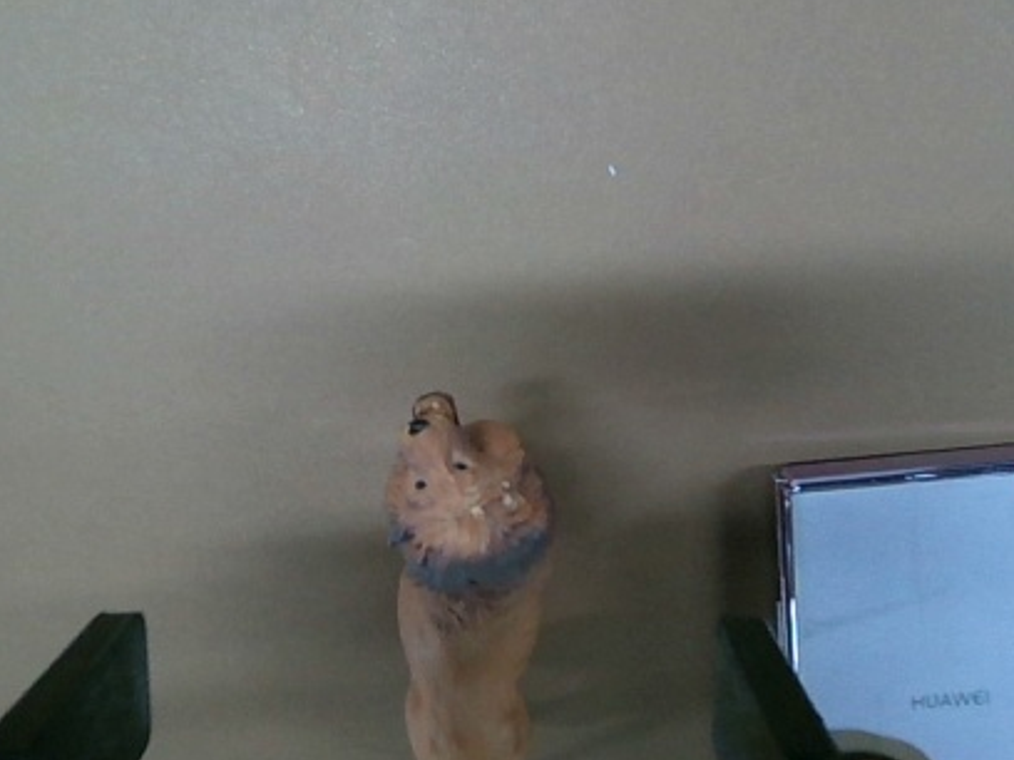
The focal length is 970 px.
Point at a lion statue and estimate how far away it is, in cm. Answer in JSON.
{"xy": [465, 624], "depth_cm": 19.2}
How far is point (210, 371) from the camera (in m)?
0.245
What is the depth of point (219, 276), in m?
0.242
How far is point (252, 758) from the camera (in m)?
0.254
